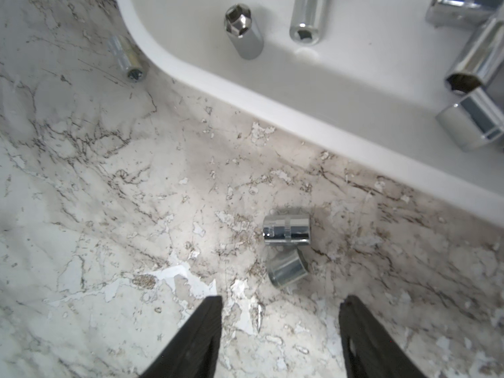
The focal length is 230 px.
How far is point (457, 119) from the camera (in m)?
0.10
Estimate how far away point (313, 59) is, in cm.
12.6
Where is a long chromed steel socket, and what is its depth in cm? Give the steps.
Pixel: (241, 27)
Edges: (229, 38), (257, 26)
Size in the image = √((257 − 229)² + (38 − 26)²) = 30 px
Actual size ≈ 1.6 cm
Depth = focal length × actual size ÷ size in the image = 230 × 1.6 ÷ 30 = 12.3 cm
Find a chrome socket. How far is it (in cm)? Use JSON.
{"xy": [474, 121], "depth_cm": 9.8}
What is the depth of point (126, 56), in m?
0.15
